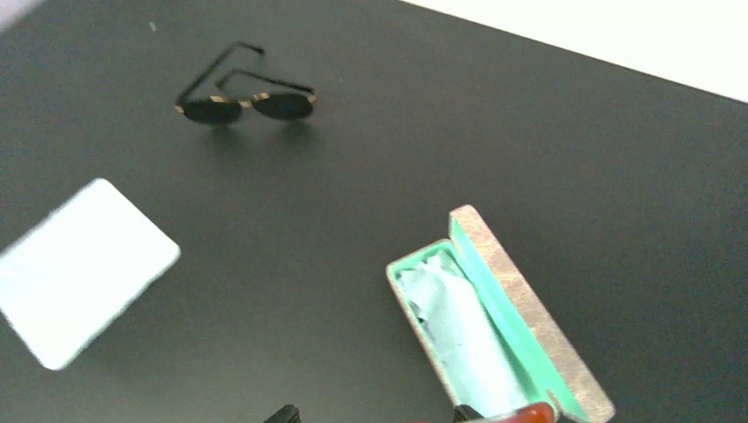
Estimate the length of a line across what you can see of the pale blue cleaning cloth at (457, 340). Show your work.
True size ≈ 5.0 cm
Edge pixels: (435, 352), (491, 323)
Size in pixels = √((491 - 435)² + (352 - 323)²) = 63 px
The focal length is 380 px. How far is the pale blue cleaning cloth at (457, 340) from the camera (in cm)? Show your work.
Depth = focal length · true size / size in pixels = 380 · 5.0 / 63 = 30.2 cm
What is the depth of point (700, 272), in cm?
34.0
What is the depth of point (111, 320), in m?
0.33
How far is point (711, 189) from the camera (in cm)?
37.8
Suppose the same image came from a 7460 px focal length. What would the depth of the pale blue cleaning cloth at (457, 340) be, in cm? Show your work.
Depth = focal length · true size / size in pixels = 7460 · 5.0 / 63 = 592.1 cm
